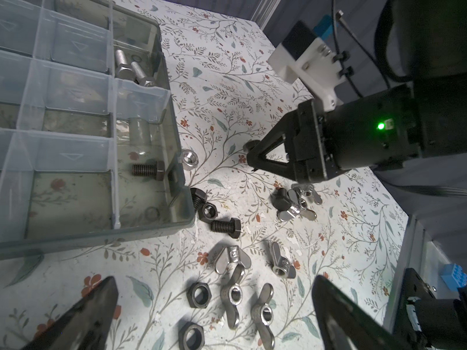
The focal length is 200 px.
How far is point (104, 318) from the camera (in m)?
0.084
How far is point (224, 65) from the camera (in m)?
0.432
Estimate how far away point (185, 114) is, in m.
0.311
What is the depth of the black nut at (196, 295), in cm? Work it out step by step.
Real size ≈ 2.4 cm
Opposite edges: (186, 295), (211, 295)
Apparent size = 211 - 186 = 25 px
Distance = focal length · real size / apparent size = 200 · 2.4 / 25 = 19.2 cm
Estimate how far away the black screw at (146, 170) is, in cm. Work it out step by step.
Real size ≈ 3.5 cm
Opposite edges: (132, 170), (164, 170)
Apparent size = 164 - 132 = 32 px
Distance = focal length · real size / apparent size = 200 · 3.5 / 32 = 21.9 cm
